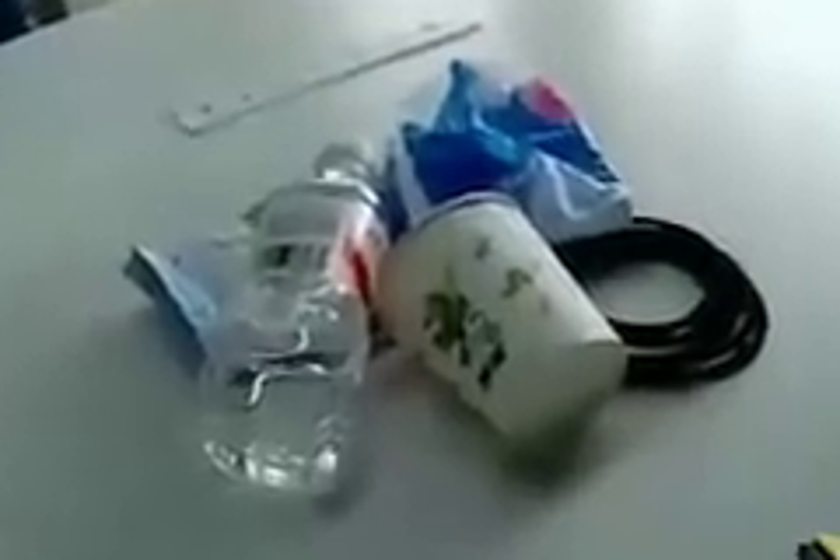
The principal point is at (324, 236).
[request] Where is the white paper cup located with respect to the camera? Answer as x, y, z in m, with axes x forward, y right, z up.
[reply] [0.258, 0.038, -0.017]
